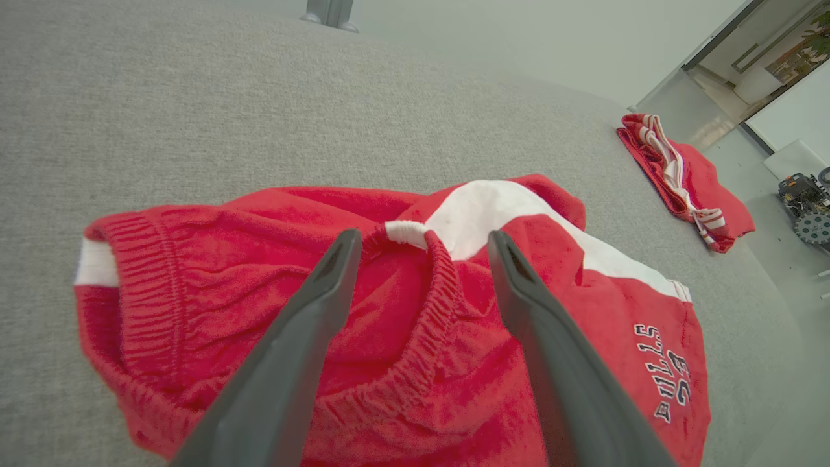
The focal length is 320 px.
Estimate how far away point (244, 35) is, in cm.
24.0
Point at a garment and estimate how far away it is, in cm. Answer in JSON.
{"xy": [701, 203], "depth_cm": 38.0}
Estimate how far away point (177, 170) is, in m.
0.156
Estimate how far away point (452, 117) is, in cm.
27.9
